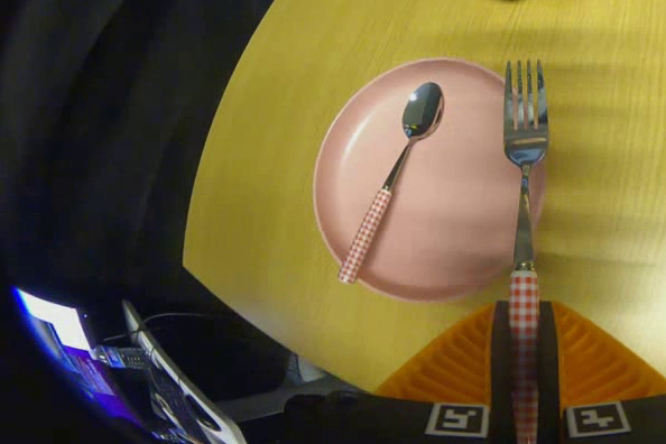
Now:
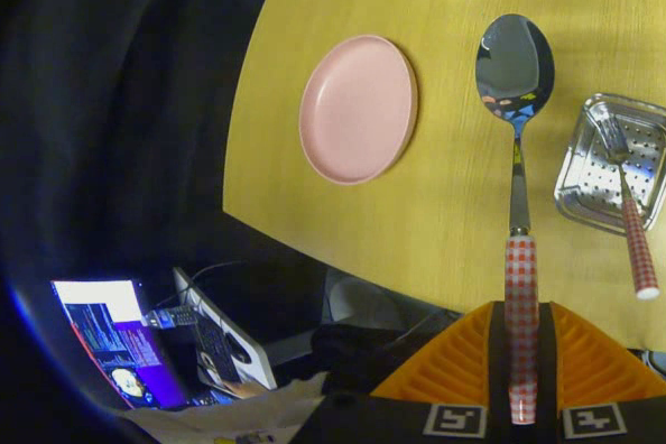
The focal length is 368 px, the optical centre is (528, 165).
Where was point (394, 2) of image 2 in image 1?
[487, 19]
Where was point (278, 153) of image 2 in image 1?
[271, 209]
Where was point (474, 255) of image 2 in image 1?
hidden
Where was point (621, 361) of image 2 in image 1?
on the gripper
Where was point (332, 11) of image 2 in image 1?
[380, 17]
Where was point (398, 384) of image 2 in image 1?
on the gripper
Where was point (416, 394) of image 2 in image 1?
on the gripper
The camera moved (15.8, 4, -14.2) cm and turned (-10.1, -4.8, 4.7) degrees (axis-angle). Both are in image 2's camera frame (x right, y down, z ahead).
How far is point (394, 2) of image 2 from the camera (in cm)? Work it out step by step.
In image 1: (487, 19)
Lens distortion: too large to triangulate
Depth ≈ 44.3 cm
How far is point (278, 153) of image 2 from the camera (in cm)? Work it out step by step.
In image 1: (271, 209)
Lens distortion: too large to triangulate
Depth ≈ 50.8 cm
